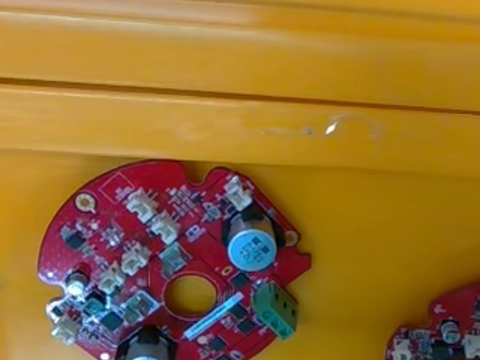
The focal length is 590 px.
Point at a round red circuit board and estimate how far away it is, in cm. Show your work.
Location: (170, 227)
Opposite edges: (41, 253), (290, 281)
Span in the image = √((290 - 41)² + (281 - 253)²) = 251 px
Physical span ≈ 8.7 cm
Distance from the camera = focal length × physical span / span in the image = 590 × 8.7 / 251 = 20.5 cm
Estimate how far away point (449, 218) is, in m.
0.22
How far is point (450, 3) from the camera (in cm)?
18.9
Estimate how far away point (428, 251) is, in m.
0.22
